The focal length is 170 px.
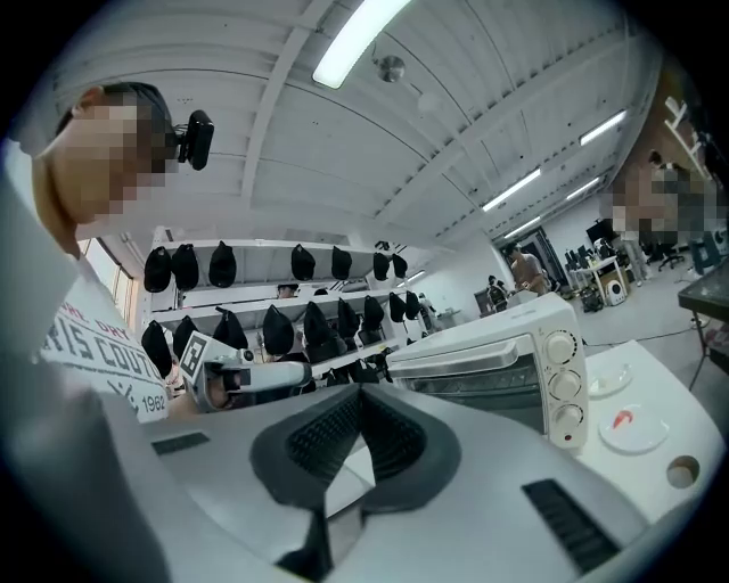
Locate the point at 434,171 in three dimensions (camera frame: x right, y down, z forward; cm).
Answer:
(89.4, -159.4, 181.3)

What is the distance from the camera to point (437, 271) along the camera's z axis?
4.81 metres

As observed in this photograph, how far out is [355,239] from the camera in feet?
7.73

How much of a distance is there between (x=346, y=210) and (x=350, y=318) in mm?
1898

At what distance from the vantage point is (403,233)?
3159 millimetres

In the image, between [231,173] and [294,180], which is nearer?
[231,173]

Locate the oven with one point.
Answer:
(501, 368)

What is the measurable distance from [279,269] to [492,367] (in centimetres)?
147.4

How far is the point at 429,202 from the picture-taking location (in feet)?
8.68

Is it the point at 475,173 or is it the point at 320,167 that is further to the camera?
the point at 475,173

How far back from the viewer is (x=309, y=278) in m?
1.10

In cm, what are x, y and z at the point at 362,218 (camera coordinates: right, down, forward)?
(-2.3, -123.8, 256.5)

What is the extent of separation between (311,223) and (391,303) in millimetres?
1457

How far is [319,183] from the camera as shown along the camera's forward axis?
5.840 ft

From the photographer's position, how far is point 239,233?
5.624 ft

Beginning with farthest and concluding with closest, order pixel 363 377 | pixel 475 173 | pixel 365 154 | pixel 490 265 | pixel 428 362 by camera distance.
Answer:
pixel 490 265 → pixel 475 173 → pixel 365 154 → pixel 363 377 → pixel 428 362

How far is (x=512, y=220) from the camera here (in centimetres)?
373.4

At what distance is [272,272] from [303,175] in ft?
3.81
